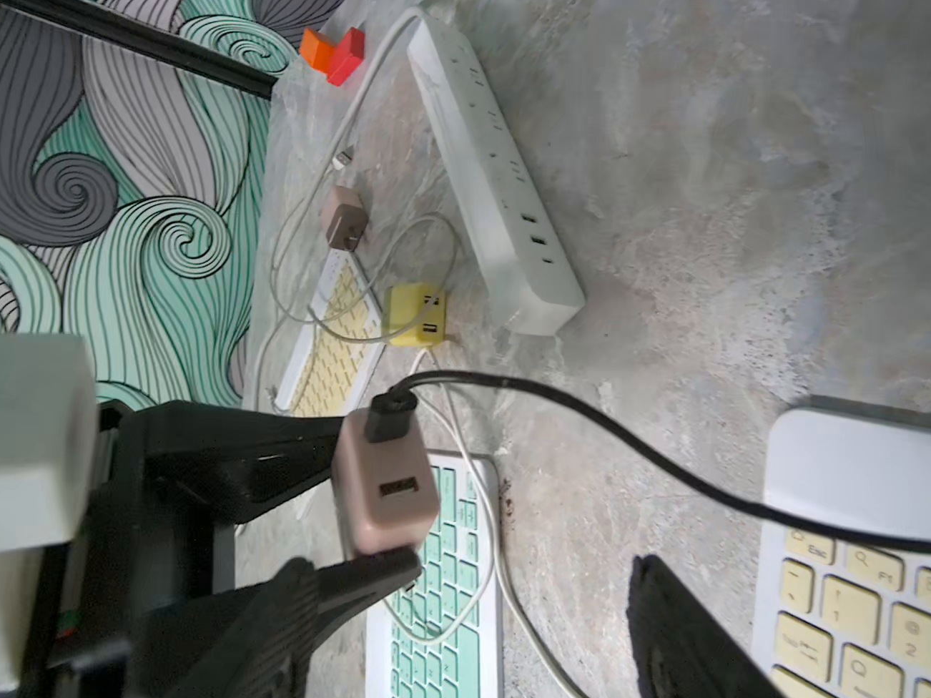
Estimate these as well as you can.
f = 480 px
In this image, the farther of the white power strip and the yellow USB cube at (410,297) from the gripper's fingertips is the yellow USB cube.
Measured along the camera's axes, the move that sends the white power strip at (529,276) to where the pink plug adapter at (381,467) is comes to 6.0 cm left, 6.6 cm down and 5.6 cm back.
